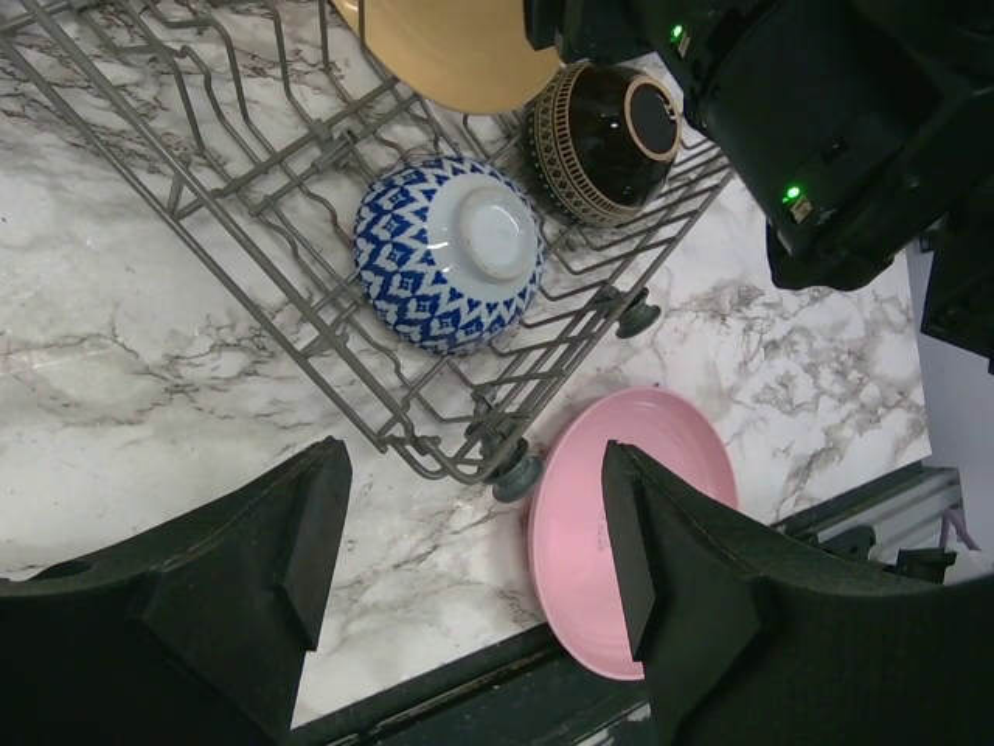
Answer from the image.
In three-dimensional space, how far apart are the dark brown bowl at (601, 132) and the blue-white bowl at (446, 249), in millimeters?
140 millimeters
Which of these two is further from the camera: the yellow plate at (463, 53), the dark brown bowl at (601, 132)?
the dark brown bowl
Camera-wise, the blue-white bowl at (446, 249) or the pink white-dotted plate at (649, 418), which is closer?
the blue-white bowl
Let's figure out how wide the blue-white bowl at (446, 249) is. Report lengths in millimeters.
98 millimeters
